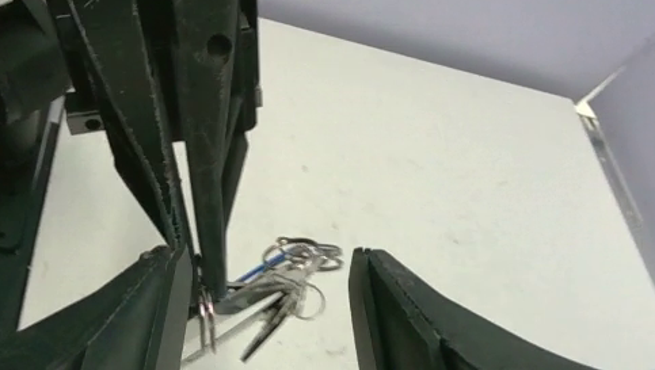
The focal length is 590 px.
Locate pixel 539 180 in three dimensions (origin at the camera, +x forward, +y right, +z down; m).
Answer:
(0.776, 0.269, -0.005)

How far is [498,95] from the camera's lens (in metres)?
0.851

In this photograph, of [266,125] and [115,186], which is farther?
[266,125]

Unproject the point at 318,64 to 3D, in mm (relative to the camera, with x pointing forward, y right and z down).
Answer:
(723, -13, -147)

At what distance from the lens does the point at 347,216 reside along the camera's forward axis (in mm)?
605

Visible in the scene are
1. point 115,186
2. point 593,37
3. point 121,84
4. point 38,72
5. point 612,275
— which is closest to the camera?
point 121,84

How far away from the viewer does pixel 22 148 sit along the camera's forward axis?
1.514 ft

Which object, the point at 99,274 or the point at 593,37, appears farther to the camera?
the point at 593,37

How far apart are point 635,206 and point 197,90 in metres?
0.806

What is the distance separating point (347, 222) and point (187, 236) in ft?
1.386

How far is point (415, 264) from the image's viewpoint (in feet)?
1.986

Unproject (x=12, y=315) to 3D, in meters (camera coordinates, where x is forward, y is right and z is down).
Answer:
(0.411, -0.230, 0.095)

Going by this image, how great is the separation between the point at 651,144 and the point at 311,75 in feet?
1.606

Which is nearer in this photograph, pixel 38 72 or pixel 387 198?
pixel 38 72

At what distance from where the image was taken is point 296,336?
50.2cm

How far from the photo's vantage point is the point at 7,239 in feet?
1.430

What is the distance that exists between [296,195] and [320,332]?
0.143 metres

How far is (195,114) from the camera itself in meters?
0.182

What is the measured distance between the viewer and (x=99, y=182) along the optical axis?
0.506 metres

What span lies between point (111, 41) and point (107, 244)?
1.112 ft

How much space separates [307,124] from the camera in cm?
65.7

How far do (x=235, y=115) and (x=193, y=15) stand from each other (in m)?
0.048

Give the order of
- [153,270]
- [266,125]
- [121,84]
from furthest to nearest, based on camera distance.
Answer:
[266,125] > [121,84] > [153,270]
